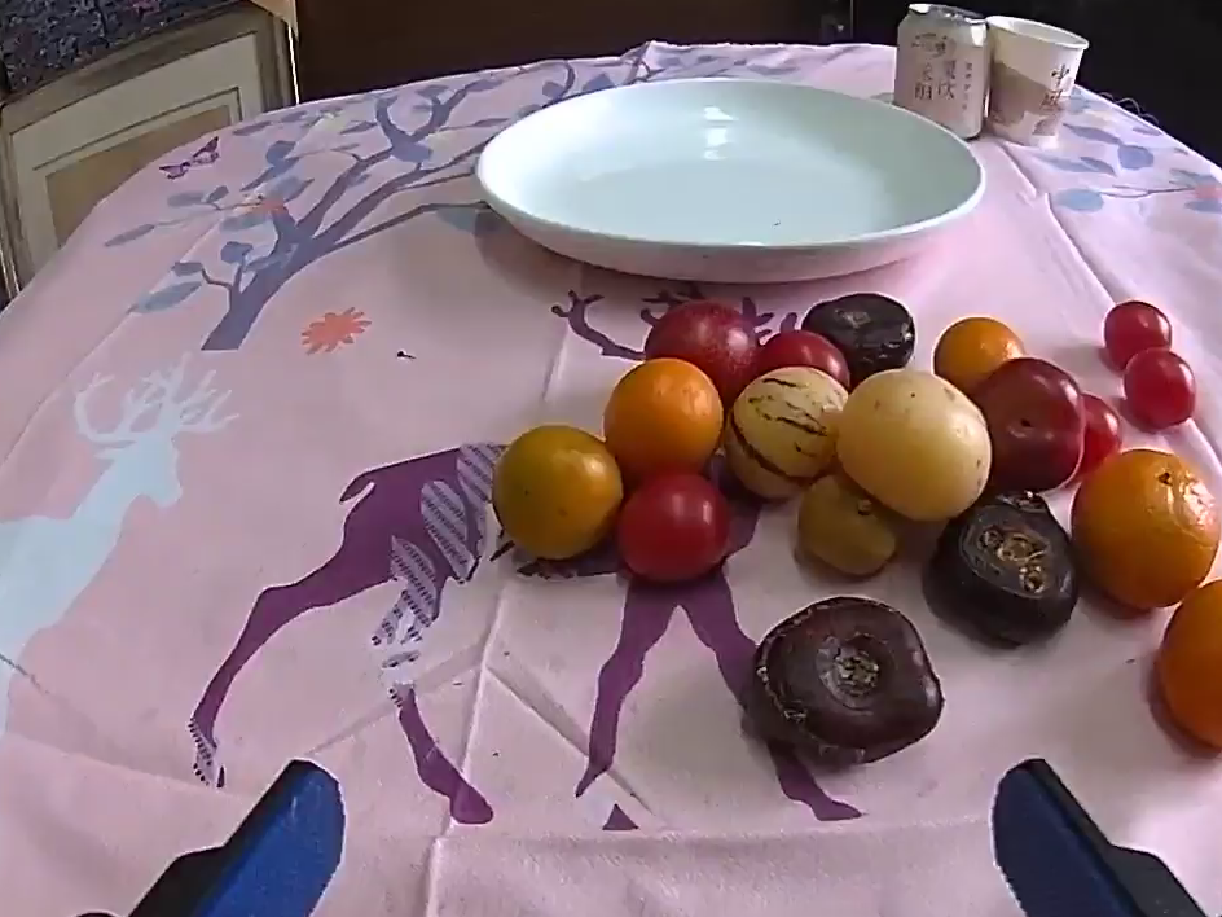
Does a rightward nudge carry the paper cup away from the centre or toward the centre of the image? away from the centre
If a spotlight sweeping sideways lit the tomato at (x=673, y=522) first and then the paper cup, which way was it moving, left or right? right
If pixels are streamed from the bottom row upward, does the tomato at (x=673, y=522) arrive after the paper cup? no
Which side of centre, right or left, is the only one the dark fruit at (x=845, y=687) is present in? right
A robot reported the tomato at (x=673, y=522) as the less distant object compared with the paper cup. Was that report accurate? yes
